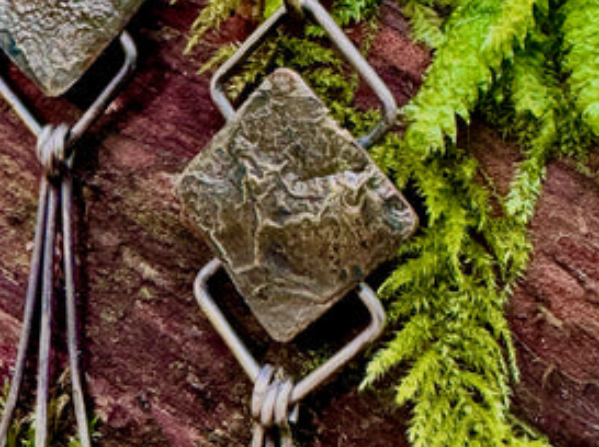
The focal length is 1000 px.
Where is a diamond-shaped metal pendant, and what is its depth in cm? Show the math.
Position in the image: (292, 204)
Edge pixels: (255, 90), (328, 307)
Apparent size = √((328 − 255)² + (307 − 90)²) = 229 px
True size ≈ 1.7 cm
Distance = focal length × true size / apparent size = 1000 × 1.7 / 229 = 7.4 cm
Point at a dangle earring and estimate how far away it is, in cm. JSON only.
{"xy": [292, 242], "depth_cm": 7.3}
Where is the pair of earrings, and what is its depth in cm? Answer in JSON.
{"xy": [249, 167], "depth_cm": 7.4}
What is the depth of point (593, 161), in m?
0.073
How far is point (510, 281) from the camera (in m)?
0.074
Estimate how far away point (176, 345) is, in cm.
8.2
